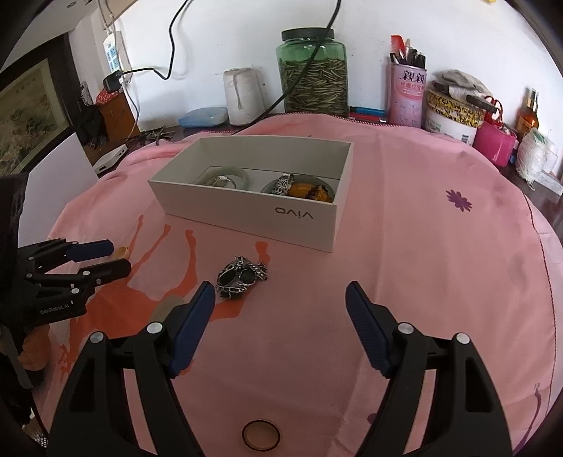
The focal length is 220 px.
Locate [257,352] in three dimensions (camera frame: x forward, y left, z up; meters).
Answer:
(0.115, 0.014, -0.074)

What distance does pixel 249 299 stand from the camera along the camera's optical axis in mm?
141

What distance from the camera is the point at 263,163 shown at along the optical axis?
0.773 ft

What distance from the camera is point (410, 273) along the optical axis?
13.2cm

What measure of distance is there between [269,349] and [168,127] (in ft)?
2.029

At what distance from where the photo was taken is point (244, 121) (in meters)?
0.372

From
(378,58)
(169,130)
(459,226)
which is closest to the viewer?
(459,226)

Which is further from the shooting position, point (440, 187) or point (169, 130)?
point (169, 130)

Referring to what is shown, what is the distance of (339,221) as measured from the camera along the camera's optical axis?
0.171 meters

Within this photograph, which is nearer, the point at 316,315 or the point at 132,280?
the point at 316,315

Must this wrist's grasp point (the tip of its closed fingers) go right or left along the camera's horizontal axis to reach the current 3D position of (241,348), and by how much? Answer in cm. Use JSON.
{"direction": "left", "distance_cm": 2.4}

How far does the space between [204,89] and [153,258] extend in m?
0.429

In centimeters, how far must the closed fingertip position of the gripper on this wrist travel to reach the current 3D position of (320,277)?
3.1

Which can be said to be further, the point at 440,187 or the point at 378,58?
the point at 378,58

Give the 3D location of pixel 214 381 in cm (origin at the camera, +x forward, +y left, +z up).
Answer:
(10.3, 4.0, -9.2)

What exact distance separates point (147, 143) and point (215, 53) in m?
0.290

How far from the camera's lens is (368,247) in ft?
0.506

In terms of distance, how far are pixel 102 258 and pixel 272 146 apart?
0.234 metres

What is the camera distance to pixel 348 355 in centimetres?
10.5

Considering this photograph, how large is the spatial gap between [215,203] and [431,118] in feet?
1.122

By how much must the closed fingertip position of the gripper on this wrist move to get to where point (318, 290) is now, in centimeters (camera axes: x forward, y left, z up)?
(0.9, -2.4, -0.4)

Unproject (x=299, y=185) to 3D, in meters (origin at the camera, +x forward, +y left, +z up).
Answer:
(0.189, -0.018, 0.040)

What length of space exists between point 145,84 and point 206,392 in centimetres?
69.3

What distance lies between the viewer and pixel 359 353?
4.14 inches

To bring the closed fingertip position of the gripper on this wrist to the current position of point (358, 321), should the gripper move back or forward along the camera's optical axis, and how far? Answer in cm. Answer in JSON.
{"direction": "back", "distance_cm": 5.1}

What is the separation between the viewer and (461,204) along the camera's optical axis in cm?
16.7

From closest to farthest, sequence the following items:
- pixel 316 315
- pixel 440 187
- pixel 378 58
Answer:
pixel 316 315
pixel 440 187
pixel 378 58
